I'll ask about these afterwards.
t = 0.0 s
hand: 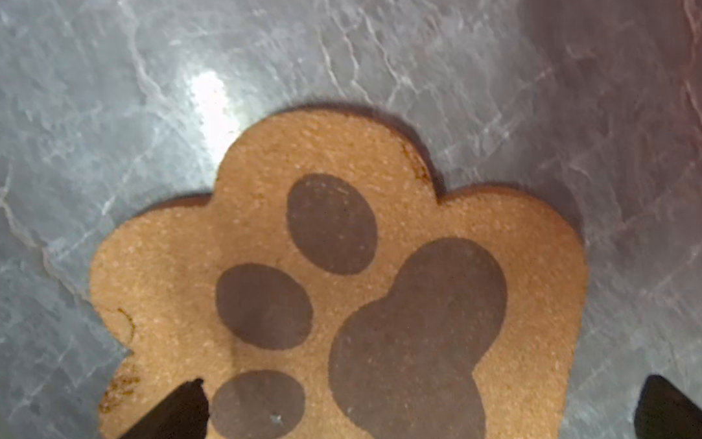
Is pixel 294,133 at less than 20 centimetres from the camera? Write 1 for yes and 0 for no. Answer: 1
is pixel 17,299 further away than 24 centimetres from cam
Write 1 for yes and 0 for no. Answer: 0
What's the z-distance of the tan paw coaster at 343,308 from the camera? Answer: 11.5 centimetres
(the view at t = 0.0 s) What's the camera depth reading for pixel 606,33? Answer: 9.2 centimetres
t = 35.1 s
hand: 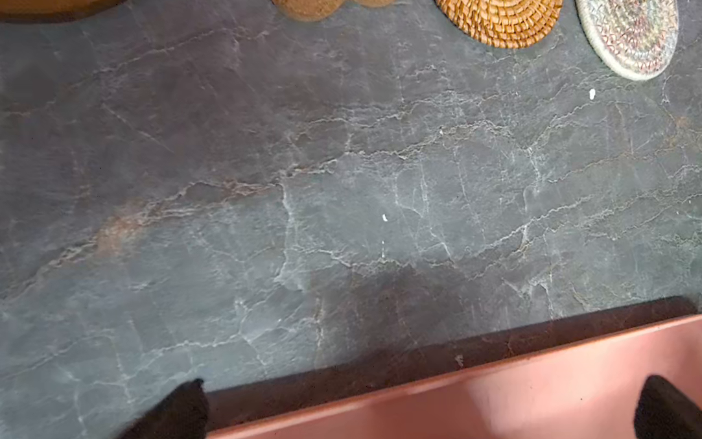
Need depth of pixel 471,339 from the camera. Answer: 23.4 centimetres
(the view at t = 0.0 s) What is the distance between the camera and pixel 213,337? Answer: 12.1 centimetres
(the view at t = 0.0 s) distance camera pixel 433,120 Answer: 10.4 centimetres
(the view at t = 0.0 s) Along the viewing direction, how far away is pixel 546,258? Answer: 10.6 centimetres
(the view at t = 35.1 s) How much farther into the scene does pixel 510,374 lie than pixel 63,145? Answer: 6.0 centimetres
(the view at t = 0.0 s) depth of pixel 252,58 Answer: 10.3 centimetres
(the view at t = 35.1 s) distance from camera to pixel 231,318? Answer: 19.7 centimetres
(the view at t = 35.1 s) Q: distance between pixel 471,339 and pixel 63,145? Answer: 19.6 centimetres
